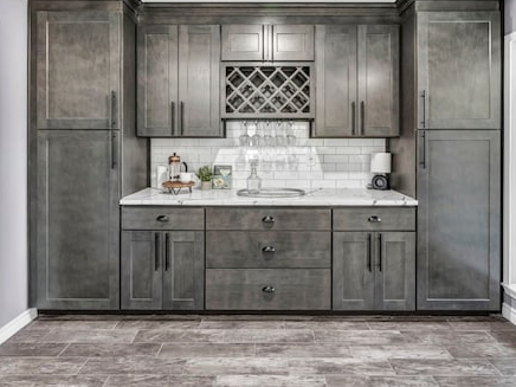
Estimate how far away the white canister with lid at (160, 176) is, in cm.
399.6
